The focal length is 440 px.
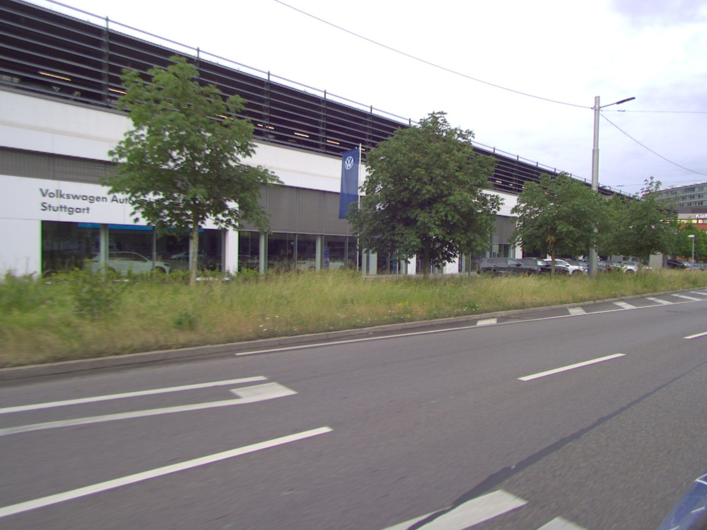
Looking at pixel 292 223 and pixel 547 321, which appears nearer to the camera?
pixel 547 321

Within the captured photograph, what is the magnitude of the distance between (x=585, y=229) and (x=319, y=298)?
1764 cm

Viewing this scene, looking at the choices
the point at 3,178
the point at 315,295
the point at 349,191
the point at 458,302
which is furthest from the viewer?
the point at 349,191

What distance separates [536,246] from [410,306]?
59.6 ft

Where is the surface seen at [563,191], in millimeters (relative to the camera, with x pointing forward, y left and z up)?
(23771, -11267, 3800)

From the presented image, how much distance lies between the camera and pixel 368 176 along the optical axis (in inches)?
748

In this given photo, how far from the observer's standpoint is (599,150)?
27422mm

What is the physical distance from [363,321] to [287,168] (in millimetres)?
21719

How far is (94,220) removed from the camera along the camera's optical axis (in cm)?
2159

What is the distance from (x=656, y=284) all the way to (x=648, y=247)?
8.00m

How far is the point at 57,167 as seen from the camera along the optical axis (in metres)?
20.8

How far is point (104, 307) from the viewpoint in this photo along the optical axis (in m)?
7.99

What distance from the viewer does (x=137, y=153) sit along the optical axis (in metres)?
12.2

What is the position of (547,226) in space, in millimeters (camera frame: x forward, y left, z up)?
(23658, -10346, 1993)

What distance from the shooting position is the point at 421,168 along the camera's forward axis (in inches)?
657

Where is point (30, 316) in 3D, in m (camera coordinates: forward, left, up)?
(7.21, 5.24, -0.80)

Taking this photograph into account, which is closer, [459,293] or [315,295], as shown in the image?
[315,295]

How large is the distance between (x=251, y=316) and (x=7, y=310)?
14.0ft

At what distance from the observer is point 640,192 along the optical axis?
30.9 m

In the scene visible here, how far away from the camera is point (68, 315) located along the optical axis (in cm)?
737

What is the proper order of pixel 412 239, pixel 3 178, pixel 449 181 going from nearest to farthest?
1. pixel 412 239
2. pixel 449 181
3. pixel 3 178

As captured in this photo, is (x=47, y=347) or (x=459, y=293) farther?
(x=459, y=293)

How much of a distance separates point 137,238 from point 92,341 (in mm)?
38157
